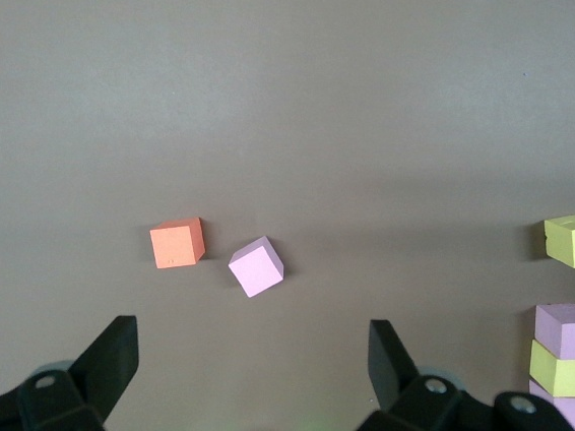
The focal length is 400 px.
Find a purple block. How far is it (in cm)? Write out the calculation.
Position in the image: (567, 329)
Opposite edges: (567, 304), (567, 359)
Size in pixels = 359 − 304 = 55 px
Real size ≈ 8.5 cm
Depth = focal length × real size ÷ size in pixels = 400 × 8.5 ÷ 55 = 61.8 cm
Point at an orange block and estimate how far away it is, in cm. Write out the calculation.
Position in the image: (177, 240)
Opposite edges: (153, 247), (202, 239)
Size in pixels = √((202 − 153)² + (247 − 239)²) = 50 px
Real size ≈ 7.5 cm
Depth = focal length × real size ÷ size in pixels = 400 × 7.5 ÷ 50 = 60.0 cm
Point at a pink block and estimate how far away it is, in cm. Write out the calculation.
Position in the image: (256, 265)
Opposite edges: (245, 247), (268, 287)
Size in pixels = √((268 − 245)² + (287 − 247)²) = 46 px
Real size ≈ 6.8 cm
Depth = focal length × real size ÷ size in pixels = 400 × 6.8 ÷ 46 = 59.1 cm
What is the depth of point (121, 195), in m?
0.633
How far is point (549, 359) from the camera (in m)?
0.609
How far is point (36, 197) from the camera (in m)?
0.638
